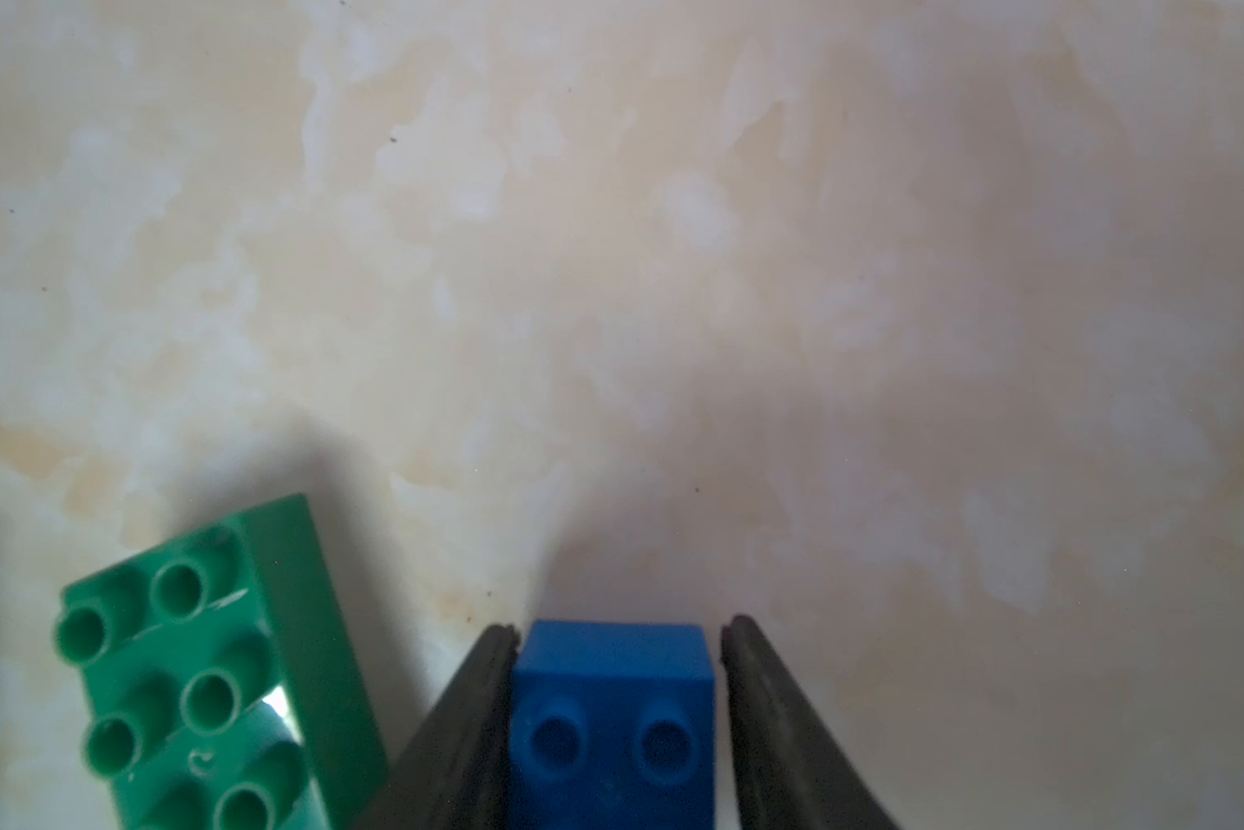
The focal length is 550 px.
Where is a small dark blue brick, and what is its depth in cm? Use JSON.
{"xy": [611, 710], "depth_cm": 7.9}
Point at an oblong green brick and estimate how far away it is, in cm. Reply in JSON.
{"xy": [210, 685], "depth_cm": 8.7}
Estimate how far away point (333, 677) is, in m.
0.099
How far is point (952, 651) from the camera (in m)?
0.103
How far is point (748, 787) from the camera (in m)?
0.085
